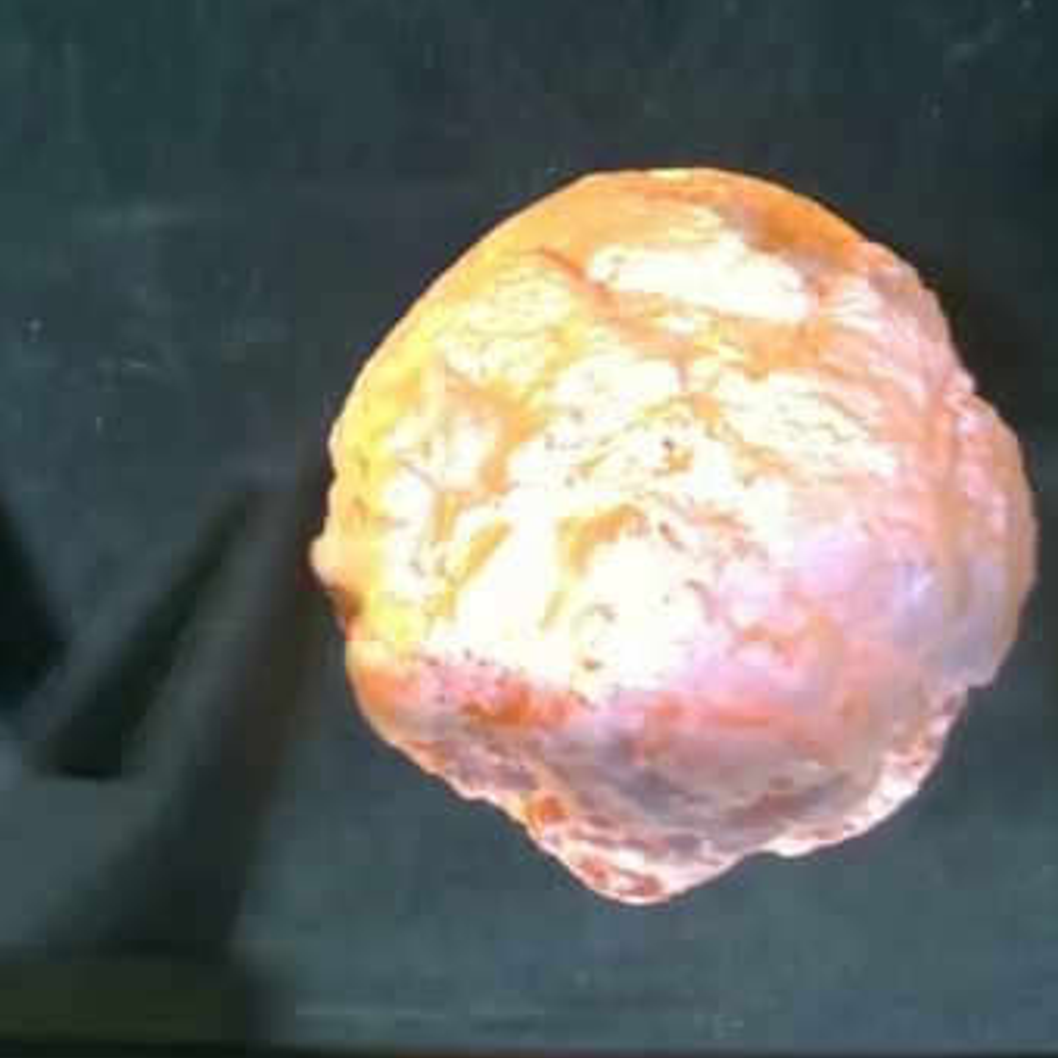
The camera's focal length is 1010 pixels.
The true width of the bun is 6.9 centimetres.
The bun has a depth from the camera of 8.6 centimetres.
